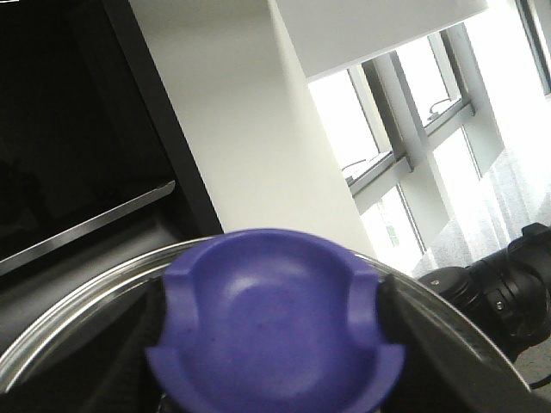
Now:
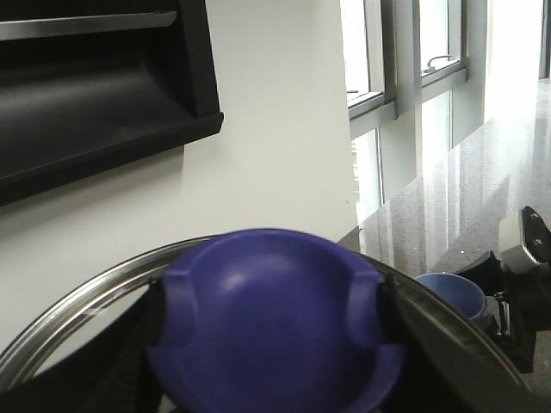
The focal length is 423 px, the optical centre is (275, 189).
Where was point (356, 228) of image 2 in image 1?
hidden
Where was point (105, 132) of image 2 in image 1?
hidden
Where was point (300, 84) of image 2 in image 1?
[296, 189]
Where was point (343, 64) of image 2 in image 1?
[333, 157]
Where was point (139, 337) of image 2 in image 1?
on the gripper
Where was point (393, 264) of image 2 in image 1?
hidden
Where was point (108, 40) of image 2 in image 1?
[128, 214]
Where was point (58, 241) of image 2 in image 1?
hidden
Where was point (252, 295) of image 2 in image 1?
moved
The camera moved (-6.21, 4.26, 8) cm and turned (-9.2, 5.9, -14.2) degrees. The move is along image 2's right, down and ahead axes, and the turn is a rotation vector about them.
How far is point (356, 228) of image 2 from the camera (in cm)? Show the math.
Same point in image 1: hidden, so can't triangulate
Depth by eye ≈ 85.8 cm
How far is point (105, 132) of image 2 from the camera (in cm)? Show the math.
Same point in image 1: hidden, so can't triangulate
Depth by eye ≈ 39.3 cm
